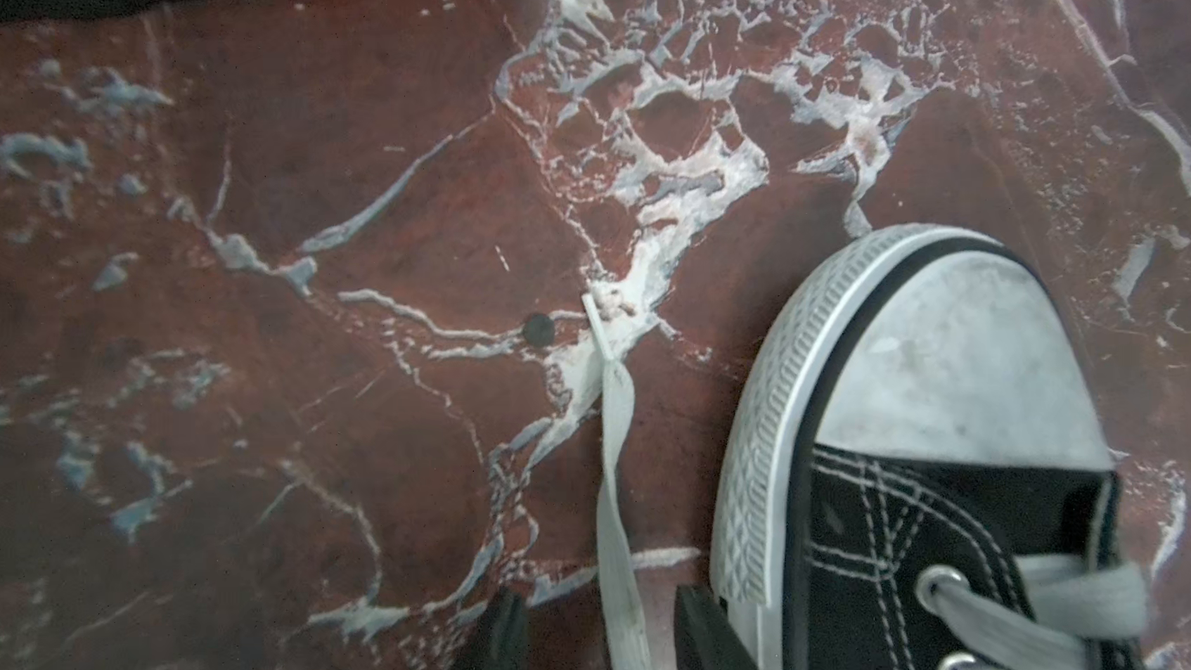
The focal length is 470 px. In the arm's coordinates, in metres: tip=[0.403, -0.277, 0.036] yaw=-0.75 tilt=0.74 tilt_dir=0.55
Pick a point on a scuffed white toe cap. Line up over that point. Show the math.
Scuffed white toe cap: pixel (959, 384)
Going straight down, the gripper lands at: (580, 581)
Offset right in the picture ≈ 0.071 m
Offset up in the picture ≈ 0.041 m
Picture right, in the arm's axes = (cos(yaw), sin(yaw)) = (cos(-0.75), sin(-0.75)) = (0.732, -0.682)
Picture up, in the arm's axes = (-sin(yaw), cos(yaw)) = (0.682, 0.732)
Move = offset right × picture right + offset up × picture up = 0.071 × (0.732, -0.682) + 0.041 × (0.682, 0.732) = (0.080, -0.018) m
Target = tip + move = (0.403, -0.277) + (0.080, -0.018) = (0.483, -0.295) m
Distance to move = √(0.080² + (-0.018)²) = 0.082 m
Lined up before moving (within 0.02 m)? 0.082 ≥ 0.02, so no
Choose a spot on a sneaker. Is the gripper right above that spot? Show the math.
Sneaker: pixel (926, 586)
Going straight down, the gripper lands at: (580, 581)
Offset right in the picture ≈ 0.064 m
Offset up in the picture ≈ 0.003 m
Picture right, in the arm's axes = (cos(yaw), sin(yaw)) = (cos(-0.75), sin(-0.75)) = (0.732, -0.682)
Picture up, in the arm's axes = (-sin(yaw), cos(yaw)) = (0.682, 0.732)
Move = offset right × picture right + offset up × picture up = 0.064 × (0.732, -0.682) + 0.003 × (0.682, 0.732) = (0.049, -0.041) m
Target = tip + move = (0.403, -0.277) + (0.049, -0.041) = (0.452, -0.318) m
Distance to move = √(0.049² + (-0.041)²) = 0.064 m
Lined up (within 0.02 m)? 0.064 ≥ 0.02, so no
